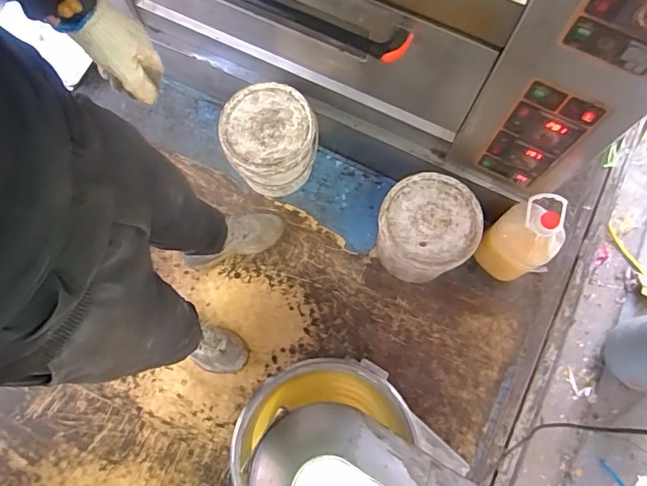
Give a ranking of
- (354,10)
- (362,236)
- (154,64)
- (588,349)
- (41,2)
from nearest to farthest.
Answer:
(41,2)
(154,64)
(354,10)
(362,236)
(588,349)

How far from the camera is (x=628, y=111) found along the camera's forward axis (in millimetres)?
789

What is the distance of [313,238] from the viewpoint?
1321mm

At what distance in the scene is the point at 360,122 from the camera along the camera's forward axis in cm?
122.1

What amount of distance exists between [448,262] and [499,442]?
1.706 ft

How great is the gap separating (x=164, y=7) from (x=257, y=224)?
593mm

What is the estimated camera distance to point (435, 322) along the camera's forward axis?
1260 millimetres

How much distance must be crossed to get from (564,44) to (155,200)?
0.699 meters

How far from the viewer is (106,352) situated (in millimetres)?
574

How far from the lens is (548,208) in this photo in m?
1.103

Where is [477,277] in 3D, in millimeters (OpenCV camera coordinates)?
(425, 95, 1292)

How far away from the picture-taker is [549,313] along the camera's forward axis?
1.310 m

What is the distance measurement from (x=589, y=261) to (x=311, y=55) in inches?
39.48

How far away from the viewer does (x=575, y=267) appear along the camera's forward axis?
1.369m

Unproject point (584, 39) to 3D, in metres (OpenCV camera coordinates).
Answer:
(0.400, -0.312, 0.718)

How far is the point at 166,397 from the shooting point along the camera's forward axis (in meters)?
1.205

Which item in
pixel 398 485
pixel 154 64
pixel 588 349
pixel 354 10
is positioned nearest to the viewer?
pixel 398 485

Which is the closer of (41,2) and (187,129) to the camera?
(41,2)

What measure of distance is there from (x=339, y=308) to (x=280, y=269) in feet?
0.634

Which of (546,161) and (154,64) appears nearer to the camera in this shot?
(154,64)

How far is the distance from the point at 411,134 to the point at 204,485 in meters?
1.014

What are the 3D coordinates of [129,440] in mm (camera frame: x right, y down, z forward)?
(-488, 496, 1179)

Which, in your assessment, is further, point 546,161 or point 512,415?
point 512,415
